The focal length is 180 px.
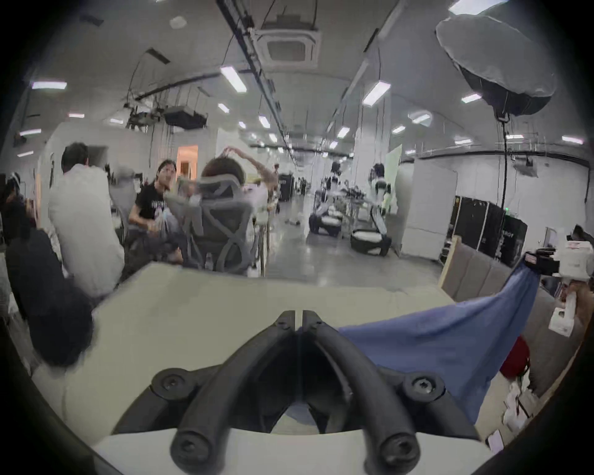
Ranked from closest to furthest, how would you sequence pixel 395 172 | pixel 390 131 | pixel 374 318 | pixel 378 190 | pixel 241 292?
1. pixel 374 318
2. pixel 241 292
3. pixel 378 190
4. pixel 395 172
5. pixel 390 131

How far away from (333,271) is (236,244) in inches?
60.18

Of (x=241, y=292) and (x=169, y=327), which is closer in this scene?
(x=169, y=327)

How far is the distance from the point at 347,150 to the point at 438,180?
5060 millimetres

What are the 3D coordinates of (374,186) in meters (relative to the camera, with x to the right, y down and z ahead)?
(1.286, -0.869, 2.683)

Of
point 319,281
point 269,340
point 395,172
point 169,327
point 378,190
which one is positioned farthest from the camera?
point 395,172

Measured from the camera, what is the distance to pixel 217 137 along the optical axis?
17.371ft

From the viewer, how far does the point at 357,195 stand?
2.809 metres

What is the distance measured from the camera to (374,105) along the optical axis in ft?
14.739

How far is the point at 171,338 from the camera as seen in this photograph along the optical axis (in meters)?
0.456

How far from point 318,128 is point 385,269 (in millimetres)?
6663

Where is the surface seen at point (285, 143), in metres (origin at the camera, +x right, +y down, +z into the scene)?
(-0.499, -4.026, 6.844)

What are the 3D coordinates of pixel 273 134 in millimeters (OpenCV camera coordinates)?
(-1050, -4473, 6717)

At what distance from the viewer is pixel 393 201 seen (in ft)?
10.631

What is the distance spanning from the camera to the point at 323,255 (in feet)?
9.000

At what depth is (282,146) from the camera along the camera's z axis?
6.872 metres

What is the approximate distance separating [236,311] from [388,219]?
11.640 feet

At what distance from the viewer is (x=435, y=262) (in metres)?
2.856

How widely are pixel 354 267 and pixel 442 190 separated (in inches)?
87.20

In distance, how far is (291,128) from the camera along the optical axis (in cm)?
668.2

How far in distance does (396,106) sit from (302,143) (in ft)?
13.798

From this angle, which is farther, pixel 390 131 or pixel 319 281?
pixel 390 131

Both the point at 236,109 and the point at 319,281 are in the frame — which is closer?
the point at 319,281
